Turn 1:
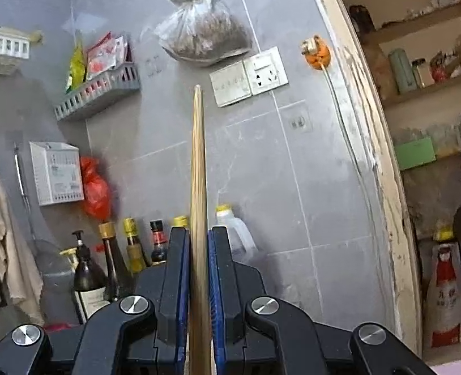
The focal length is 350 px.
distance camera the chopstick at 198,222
Somewhere near 13.5 cm.

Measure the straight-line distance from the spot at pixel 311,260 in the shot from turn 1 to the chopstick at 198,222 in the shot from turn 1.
Roughly 62.3 cm in a straight line.

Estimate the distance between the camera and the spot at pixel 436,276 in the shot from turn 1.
140.5 cm.

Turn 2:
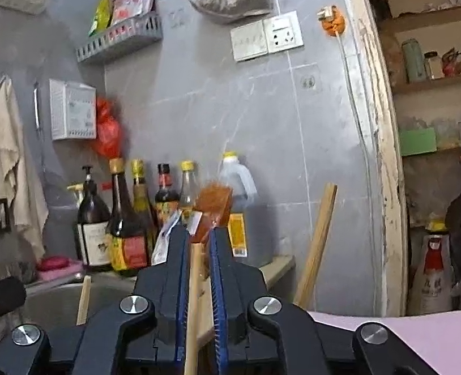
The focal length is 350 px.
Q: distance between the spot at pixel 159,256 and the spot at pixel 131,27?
It's about 56.7 cm.

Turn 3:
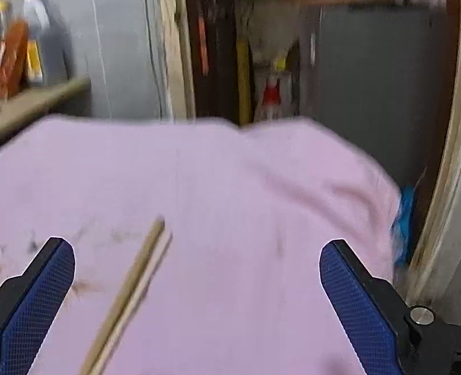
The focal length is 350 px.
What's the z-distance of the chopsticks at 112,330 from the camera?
20.1 cm or so.

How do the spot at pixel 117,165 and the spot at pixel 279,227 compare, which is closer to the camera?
The spot at pixel 279,227, by the look of it.

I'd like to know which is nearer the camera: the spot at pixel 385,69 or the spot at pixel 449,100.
The spot at pixel 449,100 is nearer.

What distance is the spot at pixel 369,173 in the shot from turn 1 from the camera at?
Depth: 65.1 cm.

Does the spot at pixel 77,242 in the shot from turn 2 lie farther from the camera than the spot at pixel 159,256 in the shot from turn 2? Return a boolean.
true

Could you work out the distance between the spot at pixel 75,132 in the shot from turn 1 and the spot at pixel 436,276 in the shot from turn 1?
Roughly 161.7 cm in a straight line.

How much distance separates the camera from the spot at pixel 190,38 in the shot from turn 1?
About 68.5 cm from the camera.

